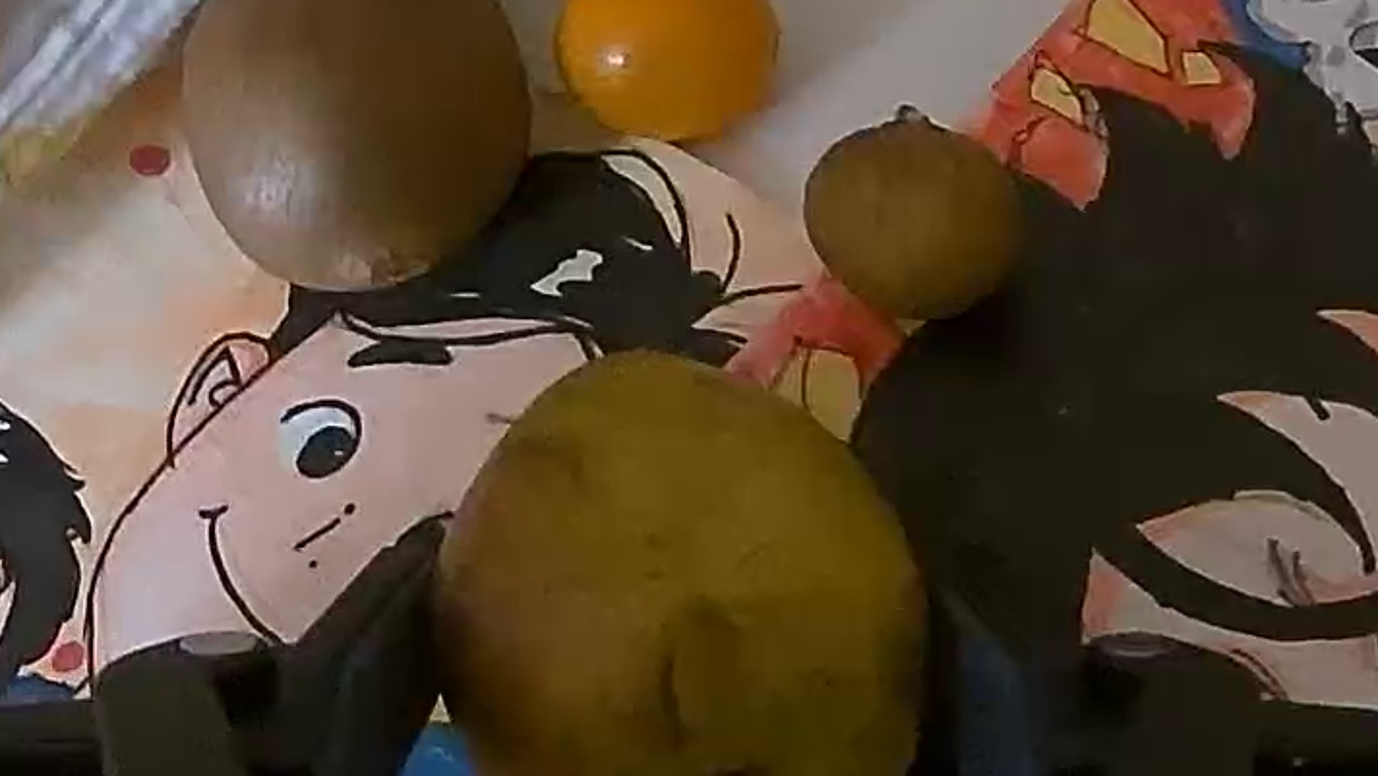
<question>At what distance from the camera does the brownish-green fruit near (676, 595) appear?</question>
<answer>It's 11.4 cm away.</answer>
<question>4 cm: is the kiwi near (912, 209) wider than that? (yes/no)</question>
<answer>no</answer>
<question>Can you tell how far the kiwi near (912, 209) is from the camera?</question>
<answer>That's 18.3 cm.</answer>
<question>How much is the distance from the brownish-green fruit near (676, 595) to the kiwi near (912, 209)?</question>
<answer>roughly 8.2 cm</answer>
